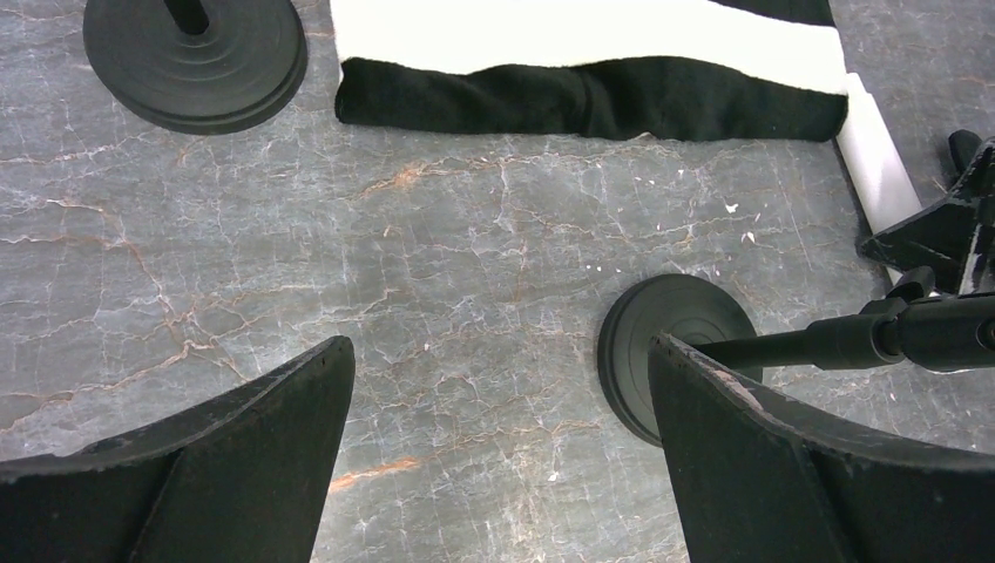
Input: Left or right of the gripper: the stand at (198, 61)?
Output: left
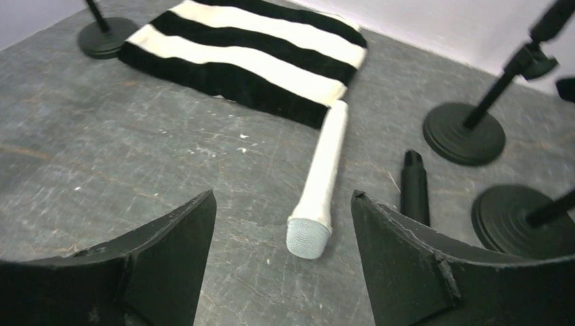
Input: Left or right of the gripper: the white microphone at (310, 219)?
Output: right
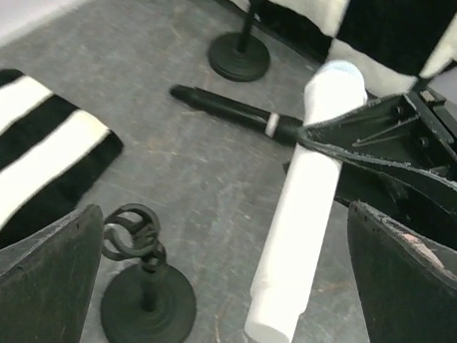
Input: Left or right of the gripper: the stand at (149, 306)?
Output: left
